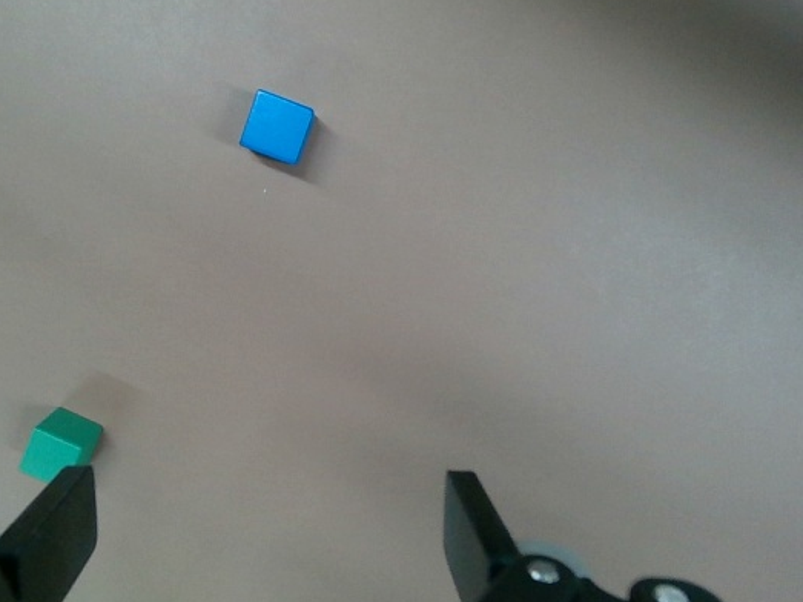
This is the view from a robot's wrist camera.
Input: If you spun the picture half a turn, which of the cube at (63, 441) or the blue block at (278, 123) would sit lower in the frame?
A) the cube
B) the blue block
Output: B) the blue block
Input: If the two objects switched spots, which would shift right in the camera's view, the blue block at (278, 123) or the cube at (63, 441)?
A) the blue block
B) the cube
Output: B) the cube
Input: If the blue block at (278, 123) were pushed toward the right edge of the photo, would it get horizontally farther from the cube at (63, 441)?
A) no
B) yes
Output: B) yes
